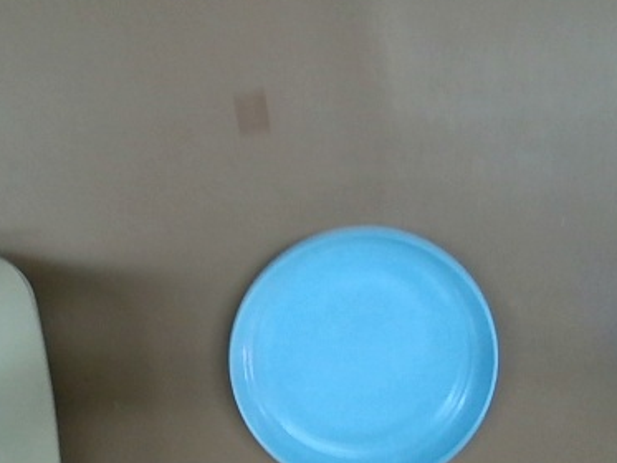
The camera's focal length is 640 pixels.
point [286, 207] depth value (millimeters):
487
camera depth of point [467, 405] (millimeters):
491
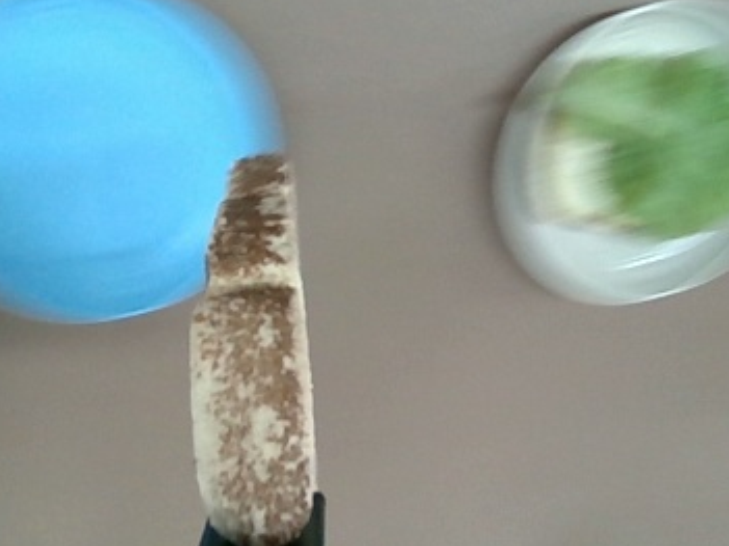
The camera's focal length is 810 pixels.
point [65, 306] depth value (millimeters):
482
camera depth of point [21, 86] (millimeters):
436
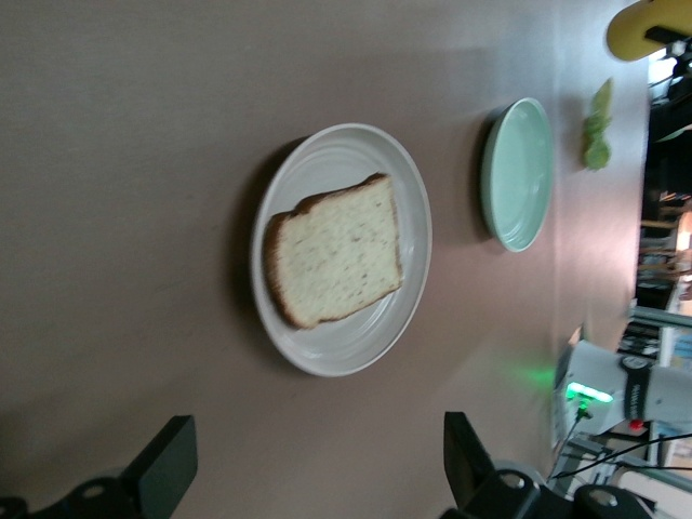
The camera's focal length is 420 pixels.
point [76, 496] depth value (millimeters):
101
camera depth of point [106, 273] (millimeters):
225
